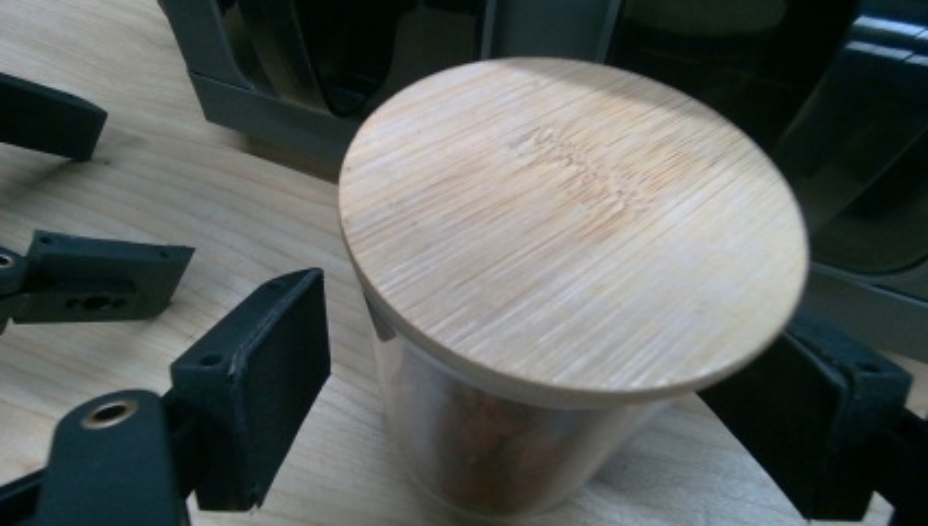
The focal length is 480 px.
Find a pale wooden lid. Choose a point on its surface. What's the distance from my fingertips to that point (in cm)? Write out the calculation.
Where the fingertips would meet: at (500, 290), depth ~ 11.2 cm
Pale wooden lid: at (574, 235), depth ~ 6.5 cm
Ahead = object depth - fingertip depth = 6.5 - 11.2 = -4.7 cm
Right of the fingertips ~ 0.6 cm
Down from the fingertips ~ -1.0 cm
Total distance = sqrt(ahead**2 + right**2 + down**2) = sqrt((-4.7)**2 + 0.6**2 + (-1.0)**2) = 4.8 cm
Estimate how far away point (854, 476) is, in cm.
6.2
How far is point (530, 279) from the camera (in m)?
0.06
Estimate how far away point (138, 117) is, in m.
0.21
